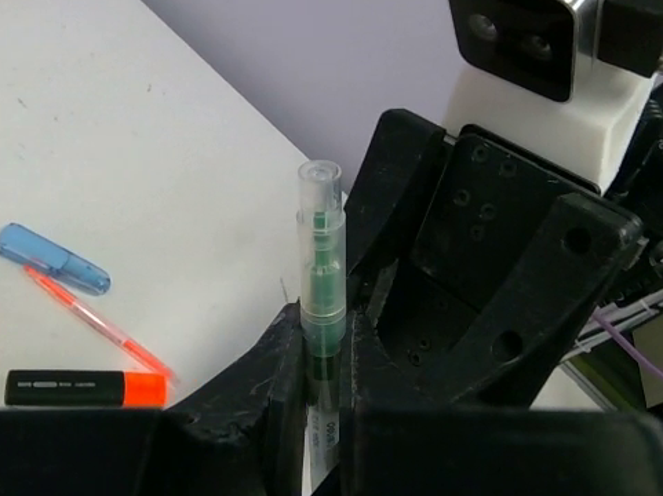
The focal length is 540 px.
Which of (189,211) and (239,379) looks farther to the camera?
(189,211)

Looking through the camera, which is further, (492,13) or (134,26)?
(134,26)

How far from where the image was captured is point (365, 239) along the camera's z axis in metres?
0.173

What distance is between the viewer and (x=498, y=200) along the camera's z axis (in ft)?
0.553

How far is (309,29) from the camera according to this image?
689mm

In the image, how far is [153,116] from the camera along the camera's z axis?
1.943 feet

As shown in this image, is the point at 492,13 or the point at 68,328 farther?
the point at 68,328

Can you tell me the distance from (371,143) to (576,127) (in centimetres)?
6.3

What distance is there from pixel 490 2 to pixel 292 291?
0.450 meters

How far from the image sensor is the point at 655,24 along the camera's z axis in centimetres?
13.4

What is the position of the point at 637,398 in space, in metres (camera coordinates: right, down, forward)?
(1.694, 0.836, 2.897)

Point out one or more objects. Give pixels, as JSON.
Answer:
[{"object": "clear green-cored pen", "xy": [321, 258]}]

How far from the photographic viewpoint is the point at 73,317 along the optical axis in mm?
412

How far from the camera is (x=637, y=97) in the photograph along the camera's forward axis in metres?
0.157

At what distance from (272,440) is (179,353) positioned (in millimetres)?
389

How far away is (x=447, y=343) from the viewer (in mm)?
187

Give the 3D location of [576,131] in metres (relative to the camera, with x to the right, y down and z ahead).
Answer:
(0.074, -0.035, 0.160)

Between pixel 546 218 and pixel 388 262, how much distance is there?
0.056 metres
